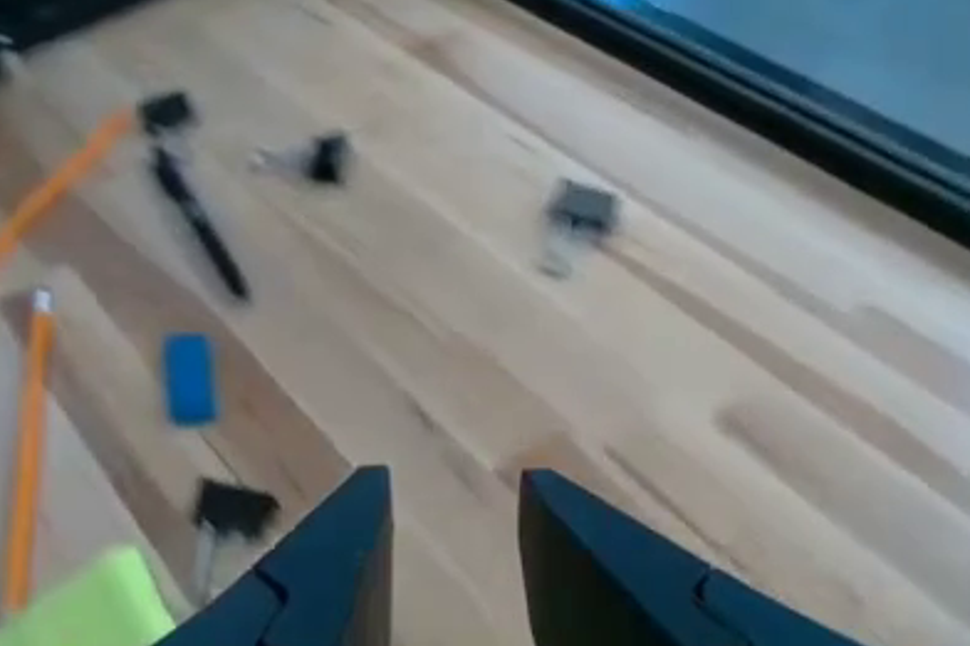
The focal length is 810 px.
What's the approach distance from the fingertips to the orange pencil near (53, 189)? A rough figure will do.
39 centimeters
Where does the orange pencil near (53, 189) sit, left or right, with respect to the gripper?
left
